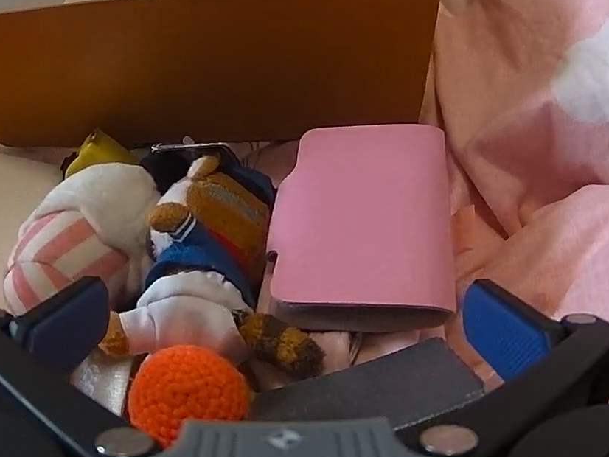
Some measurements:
Query: Which would a vertical shutter slit moving right-to-left across the frame expose first, the orange crocheted ball at 177,384 or the pink pouch at 361,211?
(a) the pink pouch
(b) the orange crocheted ball
Result: (a) the pink pouch
Query: If the orange crocheted ball at 177,384 and the pink pouch at 361,211 traded places in a tray, with the orange crocheted ball at 177,384 moving to where the pink pouch at 361,211 is, which way in the image would the orange crocheted ball at 177,384 move, right or left?
(a) left
(b) right
Result: (b) right
